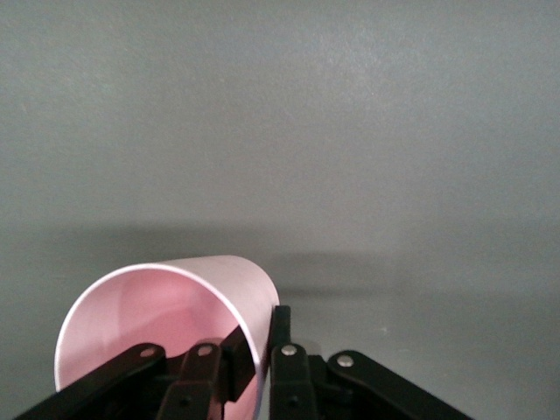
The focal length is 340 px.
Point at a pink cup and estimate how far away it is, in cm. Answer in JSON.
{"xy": [176, 304], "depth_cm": 21.4}
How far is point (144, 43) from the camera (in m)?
0.23
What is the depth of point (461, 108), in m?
0.24
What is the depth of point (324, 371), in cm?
11.4
